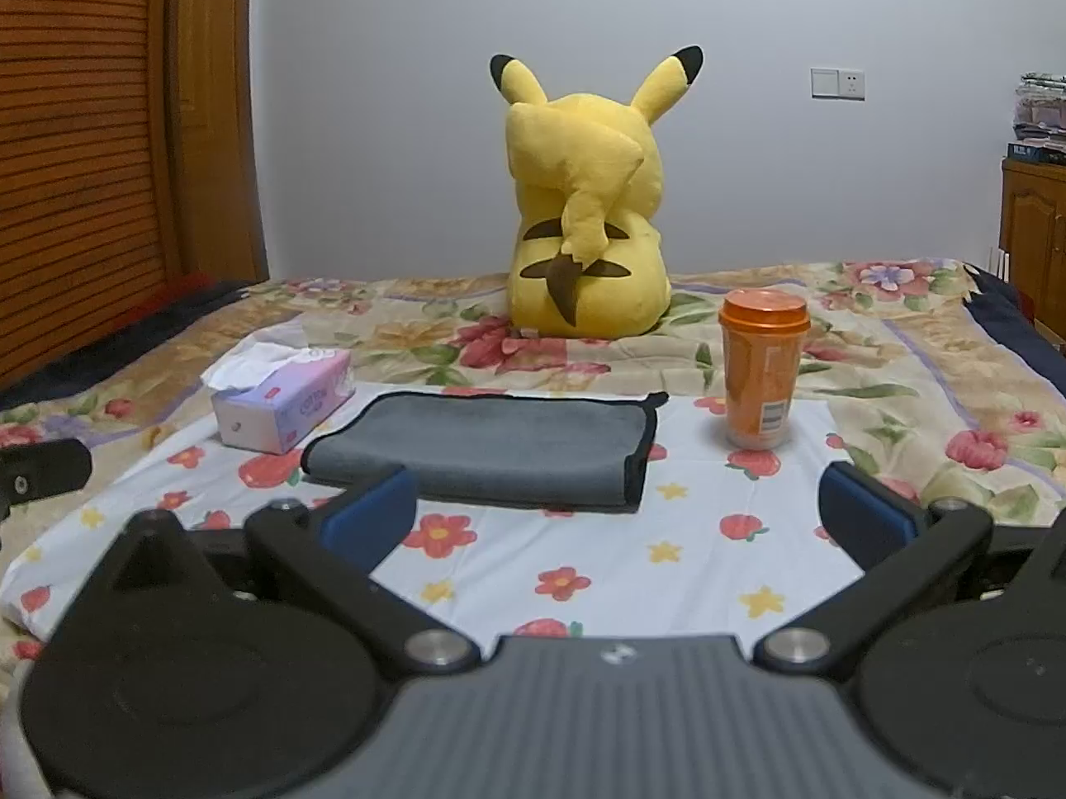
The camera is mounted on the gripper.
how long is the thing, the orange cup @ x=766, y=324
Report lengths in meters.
0.144 meters
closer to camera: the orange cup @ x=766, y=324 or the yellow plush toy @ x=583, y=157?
the orange cup
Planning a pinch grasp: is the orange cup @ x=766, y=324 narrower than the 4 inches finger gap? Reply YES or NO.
YES
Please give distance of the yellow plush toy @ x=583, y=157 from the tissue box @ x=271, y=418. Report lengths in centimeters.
50.9 centimeters
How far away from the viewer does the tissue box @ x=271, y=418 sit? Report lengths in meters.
0.512 meters
